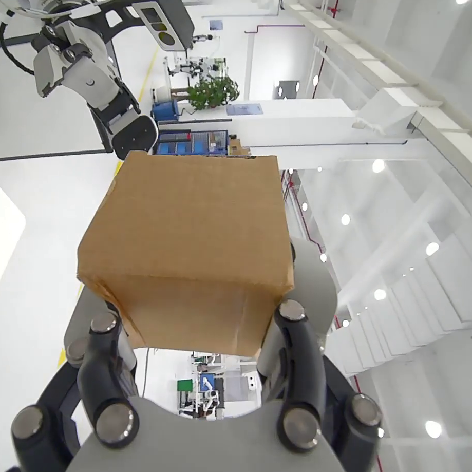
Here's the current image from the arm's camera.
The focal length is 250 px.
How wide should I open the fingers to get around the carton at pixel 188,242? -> 7.8 cm
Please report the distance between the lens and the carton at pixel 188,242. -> 9.2 cm
